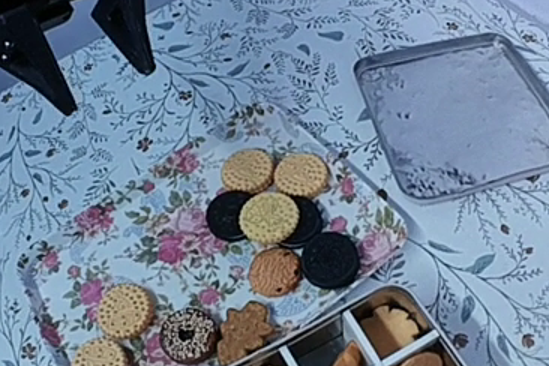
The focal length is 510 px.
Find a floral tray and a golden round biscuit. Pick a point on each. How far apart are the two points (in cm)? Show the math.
Floral tray: at (147, 236), depth ~ 44.9 cm
Golden round biscuit: at (270, 213), depth ~ 41.0 cm
Gap across the image ~ 10.8 cm
Depth gap = 44.9 - 41.0 = 3.9 cm
Straight-line distance = sqrt(gap across the image**2 + depth gap**2) = sqrt(10.8**2 + 3.9**2) = 11.5 cm
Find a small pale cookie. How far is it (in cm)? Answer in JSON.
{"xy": [99, 359], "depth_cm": 37.1}
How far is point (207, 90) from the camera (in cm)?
55.9
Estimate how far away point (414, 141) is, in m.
0.449
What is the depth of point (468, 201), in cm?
39.9
